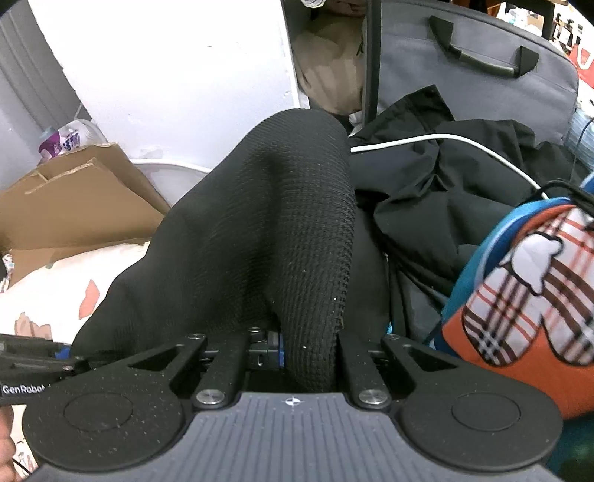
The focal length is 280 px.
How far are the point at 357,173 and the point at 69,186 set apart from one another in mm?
391

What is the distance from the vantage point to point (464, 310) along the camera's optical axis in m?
0.14

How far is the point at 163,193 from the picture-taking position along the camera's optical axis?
1.156 ft

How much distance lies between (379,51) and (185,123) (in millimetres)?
282

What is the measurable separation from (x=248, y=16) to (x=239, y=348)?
258mm

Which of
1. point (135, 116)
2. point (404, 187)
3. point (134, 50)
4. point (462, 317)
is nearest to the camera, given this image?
point (462, 317)

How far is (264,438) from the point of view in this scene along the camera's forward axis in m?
0.04

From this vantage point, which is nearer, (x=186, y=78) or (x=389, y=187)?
(x=186, y=78)

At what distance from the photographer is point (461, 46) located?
11.40 inches

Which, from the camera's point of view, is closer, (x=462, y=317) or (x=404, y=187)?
(x=462, y=317)

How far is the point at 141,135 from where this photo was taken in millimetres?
275

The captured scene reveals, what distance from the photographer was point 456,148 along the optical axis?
0.33m

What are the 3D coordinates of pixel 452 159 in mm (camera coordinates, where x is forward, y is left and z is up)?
(327, -219, 127)

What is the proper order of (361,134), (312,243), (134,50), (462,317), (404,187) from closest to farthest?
(312,243) < (462,317) < (134,50) < (404,187) < (361,134)

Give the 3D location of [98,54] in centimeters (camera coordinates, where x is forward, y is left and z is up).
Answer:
(16.9, 19.8, 19.8)

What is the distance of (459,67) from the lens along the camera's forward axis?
12.33 inches

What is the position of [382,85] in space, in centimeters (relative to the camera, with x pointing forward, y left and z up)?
(37.7, -14.2, 27.1)

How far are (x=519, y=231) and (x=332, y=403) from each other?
124 millimetres

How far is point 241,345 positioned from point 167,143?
297mm

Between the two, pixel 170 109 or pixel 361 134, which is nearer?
pixel 170 109

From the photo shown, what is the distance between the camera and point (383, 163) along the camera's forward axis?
0.32 m

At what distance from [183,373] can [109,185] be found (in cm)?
32.3

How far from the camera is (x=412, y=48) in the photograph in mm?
318
